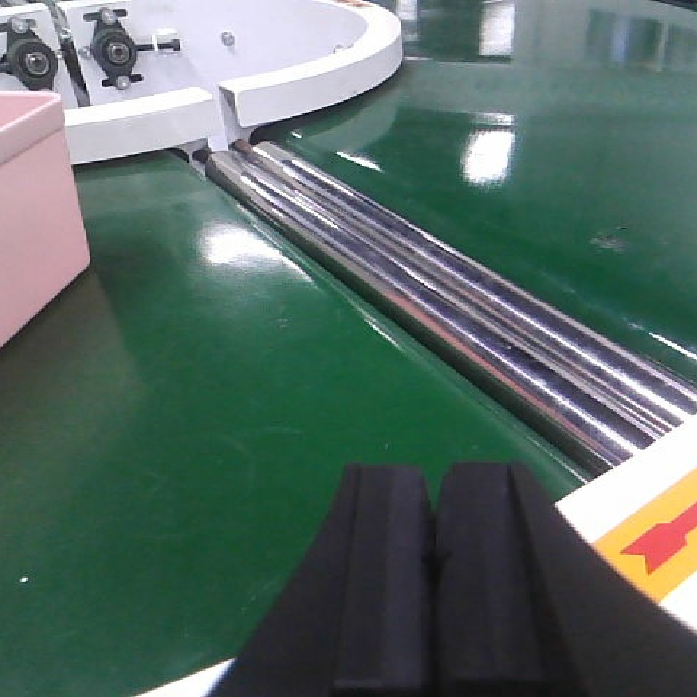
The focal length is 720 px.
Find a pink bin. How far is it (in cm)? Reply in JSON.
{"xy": [19, 218], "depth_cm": 37.3}
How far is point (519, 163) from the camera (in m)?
0.579
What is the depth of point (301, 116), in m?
0.674
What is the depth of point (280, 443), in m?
0.320
